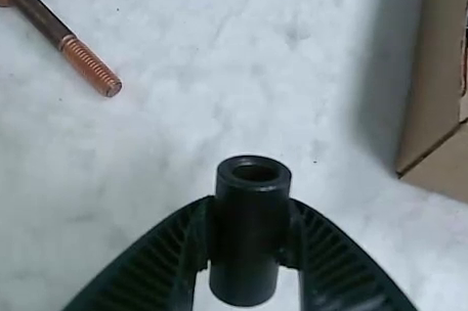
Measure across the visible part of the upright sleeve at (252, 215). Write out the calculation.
Physical size ≈ 4.2 cm
Edge pixels: (250, 155), (255, 305)
Apparent size = √((255 − 250)² + (305 − 155)²) = 150 px
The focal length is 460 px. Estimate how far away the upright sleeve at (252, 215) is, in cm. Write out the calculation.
Distance = focal length × physical size / apparent size = 460 × 4.2 / 150 = 12.9 cm
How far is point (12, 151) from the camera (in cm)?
18.1
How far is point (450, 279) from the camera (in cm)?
17.6
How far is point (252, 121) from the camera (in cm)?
19.9
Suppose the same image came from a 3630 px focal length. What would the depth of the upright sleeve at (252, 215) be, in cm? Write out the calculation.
Distance = focal length × physical size / apparent size = 3630 × 4.2 / 150 = 101.6 cm
